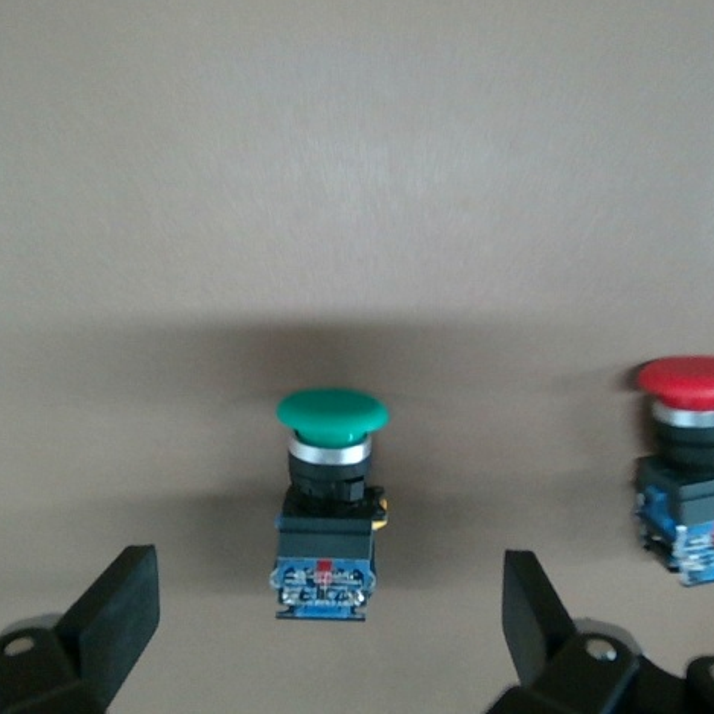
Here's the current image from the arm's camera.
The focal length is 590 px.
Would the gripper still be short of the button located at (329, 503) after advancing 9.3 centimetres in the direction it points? no
